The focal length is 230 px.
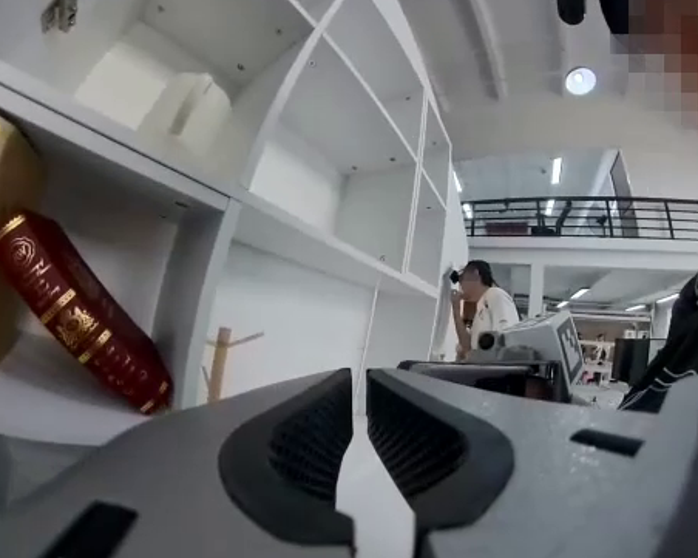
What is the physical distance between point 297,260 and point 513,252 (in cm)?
413.4

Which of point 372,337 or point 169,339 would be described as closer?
point 169,339

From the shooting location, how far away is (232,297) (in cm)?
45.0

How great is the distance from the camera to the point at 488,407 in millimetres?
65

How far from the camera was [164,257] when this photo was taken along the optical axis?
1.064 ft

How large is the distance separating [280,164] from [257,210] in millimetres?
330

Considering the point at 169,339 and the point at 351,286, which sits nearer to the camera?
the point at 169,339

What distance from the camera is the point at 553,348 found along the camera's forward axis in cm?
16.1

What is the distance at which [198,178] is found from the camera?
18.4 cm

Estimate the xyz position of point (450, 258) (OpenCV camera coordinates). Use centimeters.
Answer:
(79.6, -15.1, 173.9)

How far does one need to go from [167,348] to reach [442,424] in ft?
0.962

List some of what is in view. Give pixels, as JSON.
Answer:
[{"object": "thin slit remains", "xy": [362, 385]}]

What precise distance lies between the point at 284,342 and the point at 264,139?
1.525 feet

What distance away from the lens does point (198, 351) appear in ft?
0.666

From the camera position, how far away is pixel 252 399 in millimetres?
77

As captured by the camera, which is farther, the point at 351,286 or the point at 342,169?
the point at 351,286

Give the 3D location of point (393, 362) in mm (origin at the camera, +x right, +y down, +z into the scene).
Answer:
(153, 296, 796)

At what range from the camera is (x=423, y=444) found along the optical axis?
0.073m
